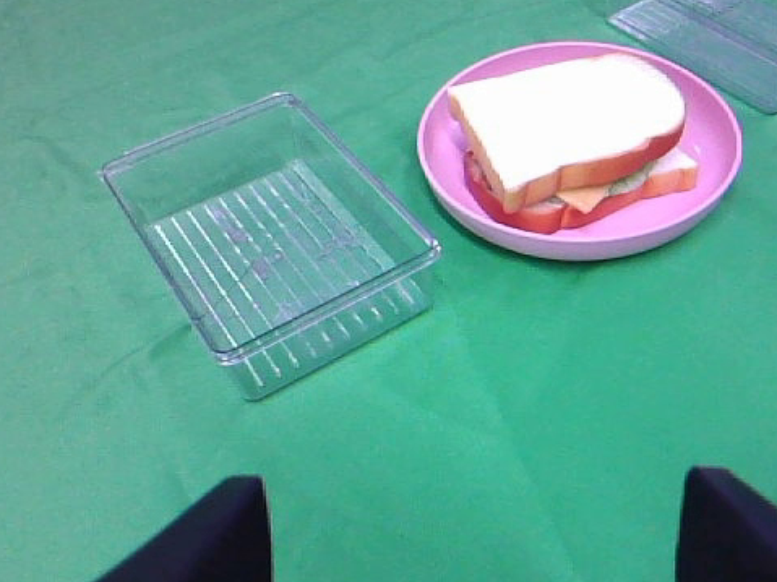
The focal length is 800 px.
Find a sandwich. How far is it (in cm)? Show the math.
Location: (573, 141)
Endpoints: (464, 167), (686, 118)
Size in the image = √((686 − 464)² + (167 − 118)²) = 227 px
Physical size ≈ 14.0 cm
Depth = focal length × physical size ÷ size in the image = 800 × 14.0 ÷ 227 = 49.3 cm
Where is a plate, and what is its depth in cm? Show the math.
Location: (644, 224)
Endpoints: (419, 151), (740, 151)
Size in the image = 740 − 419 = 321 px
Physical size ≈ 20.6 cm
Depth = focal length × physical size ÷ size in the image = 800 × 20.6 ÷ 321 = 51.3 cm
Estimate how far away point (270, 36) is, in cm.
67.7
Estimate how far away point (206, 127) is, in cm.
51.9
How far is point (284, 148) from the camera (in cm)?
55.5
